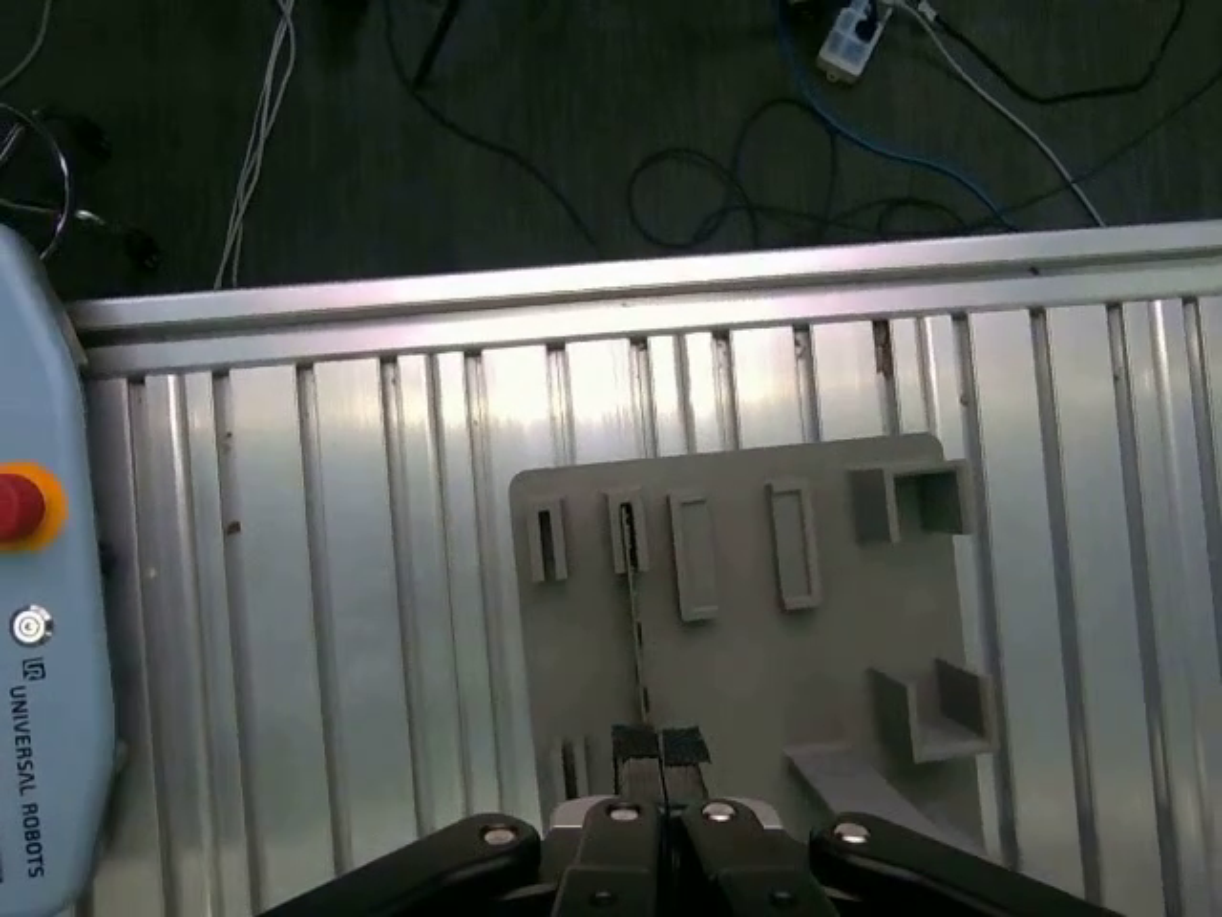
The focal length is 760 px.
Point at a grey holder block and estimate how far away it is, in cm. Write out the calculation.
Pixel: (936, 715)
Edge pixels: (877, 719), (991, 703)
Size in the image = √((991 - 877)² + (719 - 703)²) = 115 px
Real size ≈ 4.9 cm
Distance from the camera = focal length · real size / size in the image = 760 · 4.9 / 115 = 32.4 cm
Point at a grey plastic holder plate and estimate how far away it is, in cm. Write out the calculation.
Pixel: (778, 612)
Edge pixels: (528, 674), (960, 633)
Size in the image = √((960 - 528)² + (674 - 633)²) = 434 px
Real size ≈ 20.5 cm
Distance from the camera = focal length · real size / size in the image = 760 · 20.5 / 434 = 35.9 cm
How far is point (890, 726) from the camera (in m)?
0.339
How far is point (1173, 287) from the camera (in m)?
0.374
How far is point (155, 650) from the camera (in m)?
0.351
